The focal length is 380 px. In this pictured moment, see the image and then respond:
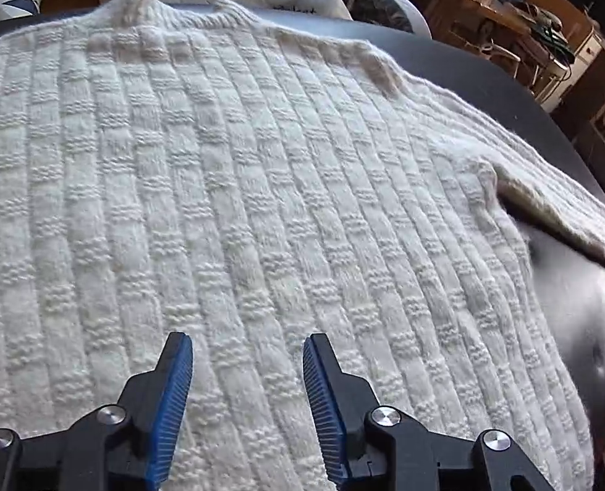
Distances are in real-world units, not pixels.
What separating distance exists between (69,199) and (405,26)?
653mm

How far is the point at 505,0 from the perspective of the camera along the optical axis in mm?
1272

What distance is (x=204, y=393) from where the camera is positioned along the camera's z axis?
0.138 metres

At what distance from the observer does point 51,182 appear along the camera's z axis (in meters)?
0.159

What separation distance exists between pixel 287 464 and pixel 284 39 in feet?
1.044

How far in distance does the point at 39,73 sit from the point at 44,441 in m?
0.240

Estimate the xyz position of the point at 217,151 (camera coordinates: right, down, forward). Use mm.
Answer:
(-49, -55, 212)

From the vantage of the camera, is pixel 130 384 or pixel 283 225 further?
pixel 283 225

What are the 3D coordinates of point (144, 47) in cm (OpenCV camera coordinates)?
(-11.1, -14.7, 23.4)

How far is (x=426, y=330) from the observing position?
19.5cm

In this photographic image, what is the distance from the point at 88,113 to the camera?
19.1 centimetres

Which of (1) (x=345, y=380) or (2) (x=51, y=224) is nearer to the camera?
(1) (x=345, y=380)

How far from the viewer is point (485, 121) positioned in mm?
369

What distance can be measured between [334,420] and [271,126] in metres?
0.201

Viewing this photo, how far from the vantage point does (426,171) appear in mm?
279

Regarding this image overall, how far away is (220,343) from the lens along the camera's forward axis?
15.3 cm

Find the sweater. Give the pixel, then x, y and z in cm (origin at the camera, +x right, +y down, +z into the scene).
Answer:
(185, 205), at (-5.9, -2.0, 18.6)

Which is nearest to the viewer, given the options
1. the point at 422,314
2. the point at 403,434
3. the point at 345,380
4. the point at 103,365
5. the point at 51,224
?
the point at 403,434
